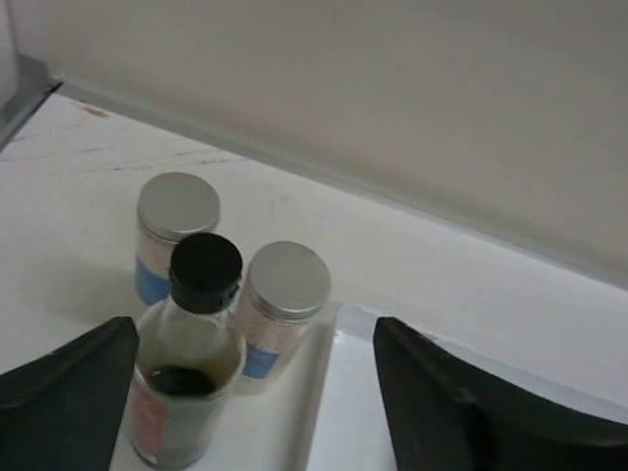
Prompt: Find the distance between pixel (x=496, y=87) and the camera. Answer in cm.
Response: 54.3 centimetres.

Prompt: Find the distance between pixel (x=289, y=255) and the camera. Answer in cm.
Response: 35.7 centimetres.

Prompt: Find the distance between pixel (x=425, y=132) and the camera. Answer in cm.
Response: 59.9 centimetres.

